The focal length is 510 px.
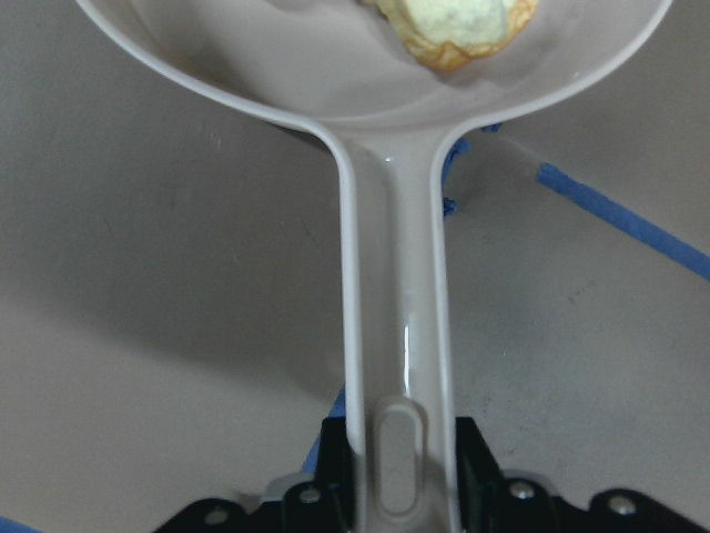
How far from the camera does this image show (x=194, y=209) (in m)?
0.214

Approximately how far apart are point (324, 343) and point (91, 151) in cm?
12.4

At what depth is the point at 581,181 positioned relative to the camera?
0.233 meters

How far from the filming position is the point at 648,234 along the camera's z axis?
0.240 metres

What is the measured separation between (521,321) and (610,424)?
0.069m

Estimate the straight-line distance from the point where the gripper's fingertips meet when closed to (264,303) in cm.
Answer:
9.1

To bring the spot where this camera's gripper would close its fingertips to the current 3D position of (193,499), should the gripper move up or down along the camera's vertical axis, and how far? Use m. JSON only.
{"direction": "down", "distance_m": 0.043}

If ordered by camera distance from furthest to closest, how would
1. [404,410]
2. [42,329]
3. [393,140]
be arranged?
[42,329] > [393,140] > [404,410]

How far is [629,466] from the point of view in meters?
0.250

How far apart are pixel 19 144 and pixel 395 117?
0.492 ft

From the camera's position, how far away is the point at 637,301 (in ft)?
0.795

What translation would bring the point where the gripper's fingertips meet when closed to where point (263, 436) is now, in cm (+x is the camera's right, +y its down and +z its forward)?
(-5.4, 1.7, 6.6)

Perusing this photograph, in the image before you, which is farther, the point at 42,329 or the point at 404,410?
the point at 42,329

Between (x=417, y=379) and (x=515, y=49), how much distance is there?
14.7 centimetres

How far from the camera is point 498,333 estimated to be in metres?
0.235

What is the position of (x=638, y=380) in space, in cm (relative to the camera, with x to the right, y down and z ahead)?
(13.5, 5.4, 24.6)

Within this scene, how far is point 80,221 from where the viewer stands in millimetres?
209

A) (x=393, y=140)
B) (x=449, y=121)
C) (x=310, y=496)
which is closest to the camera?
(x=310, y=496)

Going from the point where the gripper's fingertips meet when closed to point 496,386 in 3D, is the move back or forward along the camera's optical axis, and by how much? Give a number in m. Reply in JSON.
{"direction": "forward", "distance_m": 0.077}

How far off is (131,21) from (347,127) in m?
0.088

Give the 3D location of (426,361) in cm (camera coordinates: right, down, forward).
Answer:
(2.0, 2.6, 14.6)

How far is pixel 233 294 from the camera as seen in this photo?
0.219 m

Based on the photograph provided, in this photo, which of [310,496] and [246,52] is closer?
[310,496]

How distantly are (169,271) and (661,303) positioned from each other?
22.6 centimetres

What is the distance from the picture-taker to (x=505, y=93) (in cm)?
21.3

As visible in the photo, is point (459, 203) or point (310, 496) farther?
point (459, 203)

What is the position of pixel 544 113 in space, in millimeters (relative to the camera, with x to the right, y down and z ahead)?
(83, -69, 228)
